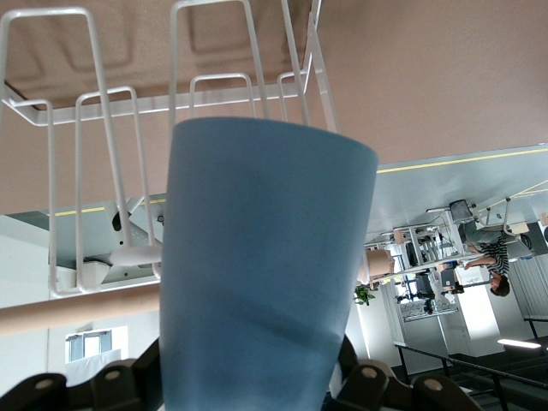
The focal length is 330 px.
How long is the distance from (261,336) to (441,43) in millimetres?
292

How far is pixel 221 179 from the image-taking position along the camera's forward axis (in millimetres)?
87

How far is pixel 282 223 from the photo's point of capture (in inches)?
3.46

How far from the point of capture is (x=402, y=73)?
0.307 m

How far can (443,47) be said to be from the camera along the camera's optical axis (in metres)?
0.282

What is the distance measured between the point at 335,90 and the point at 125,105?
0.622 ft

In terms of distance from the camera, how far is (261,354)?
0.304 feet

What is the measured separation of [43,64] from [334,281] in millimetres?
252

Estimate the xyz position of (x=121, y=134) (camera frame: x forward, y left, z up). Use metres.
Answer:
(0.320, 0.151, 0.073)

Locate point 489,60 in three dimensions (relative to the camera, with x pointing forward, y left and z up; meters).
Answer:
(0.311, -0.201, 0.141)

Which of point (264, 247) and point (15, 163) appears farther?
point (15, 163)

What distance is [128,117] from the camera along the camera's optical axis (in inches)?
11.80

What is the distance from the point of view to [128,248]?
0.151 m

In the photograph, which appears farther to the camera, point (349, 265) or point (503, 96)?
point (503, 96)

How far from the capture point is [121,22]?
0.207 m

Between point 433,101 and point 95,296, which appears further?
point 433,101

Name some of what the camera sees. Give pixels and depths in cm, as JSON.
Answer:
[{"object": "cup", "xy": [260, 265], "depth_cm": 8.9}]

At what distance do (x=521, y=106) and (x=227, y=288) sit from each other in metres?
0.479
